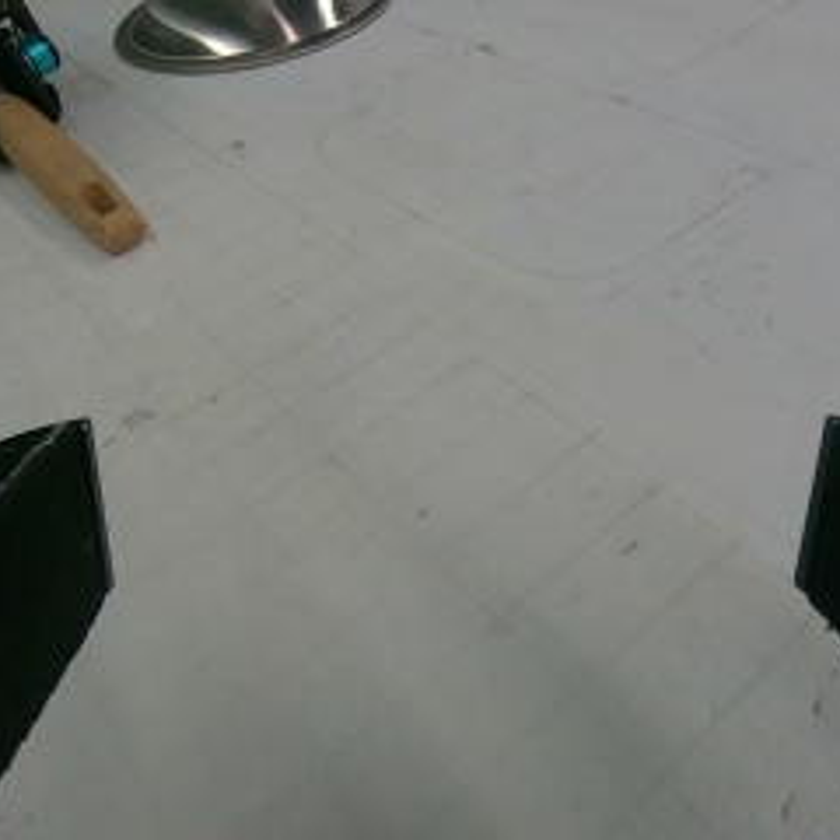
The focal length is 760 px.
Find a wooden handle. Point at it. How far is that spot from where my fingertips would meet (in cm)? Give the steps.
Where the fingertips would meet: pixel (430, 463), depth ≈ 11.2 cm
Wooden handle: pixel (43, 152), depth ≈ 28.1 cm
Ahead = object depth - fingertip depth = 28.1 - 11.2 = 16.9 cm
Right of the fingertips ≈ -13.0 cm
Down from the fingertips ≈ -10.5 cm
Straight-line distance = √(ahead² + right² + down²) = √(16.9² + (-13.0)² + (-10.5)²) = 23.8 cm
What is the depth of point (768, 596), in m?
0.145
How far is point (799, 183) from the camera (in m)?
0.233
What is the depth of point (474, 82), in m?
0.308
